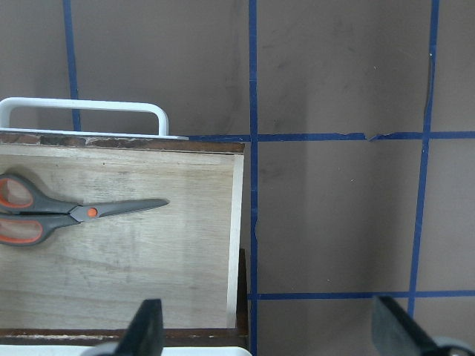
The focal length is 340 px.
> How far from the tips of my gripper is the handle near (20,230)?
around 30.2 cm
